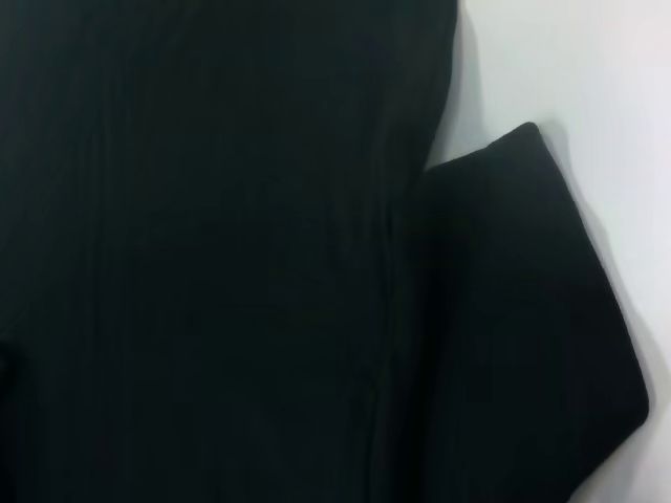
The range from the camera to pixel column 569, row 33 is 233 millimetres.
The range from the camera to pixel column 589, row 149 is 217 millimetres.
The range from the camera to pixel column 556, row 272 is 213 millimetres.
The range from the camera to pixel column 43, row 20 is 541 millimetres.
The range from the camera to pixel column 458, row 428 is 221 millimetres.
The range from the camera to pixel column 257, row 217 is 312 millimetres.
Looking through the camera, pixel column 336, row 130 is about 292 millimetres away.
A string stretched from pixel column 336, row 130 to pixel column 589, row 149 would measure 117 millimetres.
